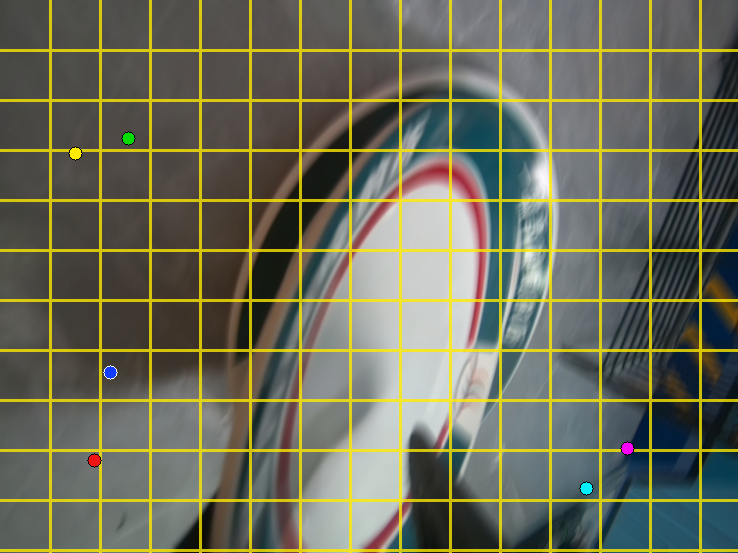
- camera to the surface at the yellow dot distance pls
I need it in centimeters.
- It's about 7.1 centimeters away.
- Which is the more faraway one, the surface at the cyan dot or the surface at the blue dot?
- The surface at the cyan dot is further away.
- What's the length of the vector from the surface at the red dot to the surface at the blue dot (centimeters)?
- ~3.0 centimeters
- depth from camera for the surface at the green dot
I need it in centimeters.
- Depth: 7.7 centimeters.
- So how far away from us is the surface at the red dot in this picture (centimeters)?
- Roughly 9.4 centimeters from the viewpoint.
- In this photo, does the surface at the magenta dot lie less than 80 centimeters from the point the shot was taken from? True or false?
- true
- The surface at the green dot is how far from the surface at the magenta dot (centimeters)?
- 79.6 centimeters or so.
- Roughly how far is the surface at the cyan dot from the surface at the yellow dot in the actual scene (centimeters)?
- Straight line: 66.5 centimeters.
